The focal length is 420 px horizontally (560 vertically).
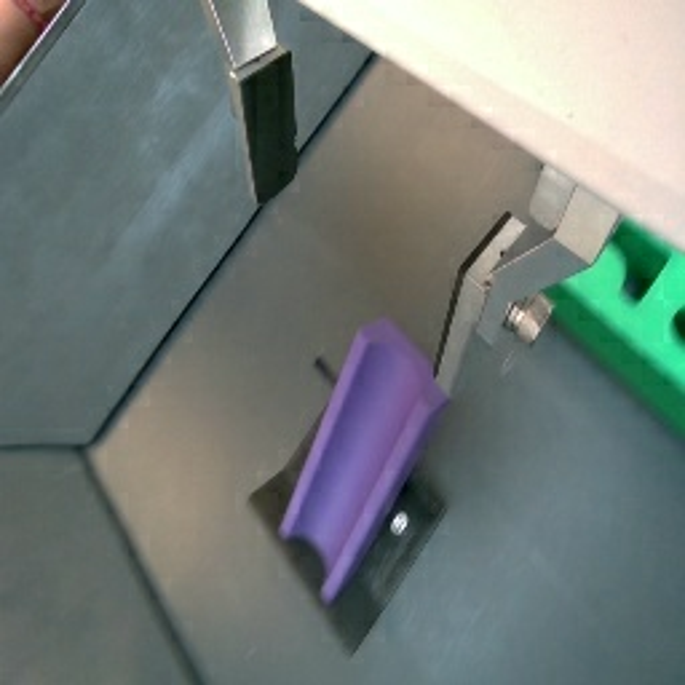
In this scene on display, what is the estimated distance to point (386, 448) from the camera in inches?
10.69

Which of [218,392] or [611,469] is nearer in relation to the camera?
[611,469]

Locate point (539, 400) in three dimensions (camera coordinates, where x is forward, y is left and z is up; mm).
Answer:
(334, -164, -35)

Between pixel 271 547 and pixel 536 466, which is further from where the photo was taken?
pixel 271 547

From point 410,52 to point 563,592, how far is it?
32.1cm

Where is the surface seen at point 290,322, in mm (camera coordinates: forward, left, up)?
(407, 43, 15)

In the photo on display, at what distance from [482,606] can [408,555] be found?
0.061 metres

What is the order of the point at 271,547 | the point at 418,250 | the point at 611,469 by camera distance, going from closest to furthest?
the point at 611,469 < the point at 271,547 < the point at 418,250

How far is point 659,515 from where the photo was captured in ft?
0.973

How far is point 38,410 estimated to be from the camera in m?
0.415

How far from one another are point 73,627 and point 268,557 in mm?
166

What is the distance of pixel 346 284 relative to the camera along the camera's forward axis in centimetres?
40.1

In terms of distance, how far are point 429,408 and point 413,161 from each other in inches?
9.44

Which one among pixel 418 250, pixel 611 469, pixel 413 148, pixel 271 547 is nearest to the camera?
pixel 611 469

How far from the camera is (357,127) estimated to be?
0.436 metres

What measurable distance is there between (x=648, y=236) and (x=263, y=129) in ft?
0.944

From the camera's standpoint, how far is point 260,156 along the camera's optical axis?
0.148m

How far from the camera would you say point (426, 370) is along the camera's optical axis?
0.260m

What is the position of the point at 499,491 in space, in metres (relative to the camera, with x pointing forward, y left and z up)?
(0.327, -0.129, -0.088)

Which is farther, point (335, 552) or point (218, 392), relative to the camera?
point (218, 392)

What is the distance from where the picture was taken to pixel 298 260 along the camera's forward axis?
16.52 inches

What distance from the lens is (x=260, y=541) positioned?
0.368 meters

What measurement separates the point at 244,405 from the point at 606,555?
30.9 cm
